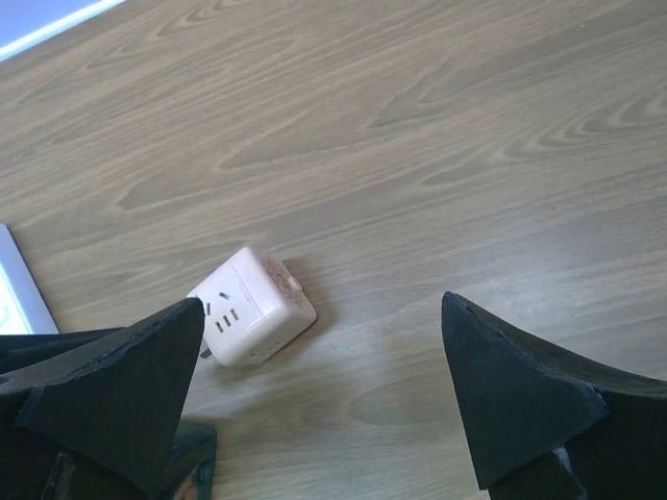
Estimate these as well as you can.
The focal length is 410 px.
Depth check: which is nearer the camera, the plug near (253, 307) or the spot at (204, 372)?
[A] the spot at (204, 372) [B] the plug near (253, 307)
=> B
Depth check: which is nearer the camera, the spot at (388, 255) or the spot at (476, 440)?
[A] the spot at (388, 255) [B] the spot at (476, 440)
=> B
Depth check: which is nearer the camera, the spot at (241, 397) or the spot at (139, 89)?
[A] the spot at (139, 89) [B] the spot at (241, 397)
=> B
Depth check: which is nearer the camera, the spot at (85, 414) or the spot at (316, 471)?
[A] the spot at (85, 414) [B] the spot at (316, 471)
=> A
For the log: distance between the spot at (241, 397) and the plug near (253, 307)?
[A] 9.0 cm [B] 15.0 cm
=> A
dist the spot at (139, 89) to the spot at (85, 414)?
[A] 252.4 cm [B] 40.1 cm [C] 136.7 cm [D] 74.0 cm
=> B
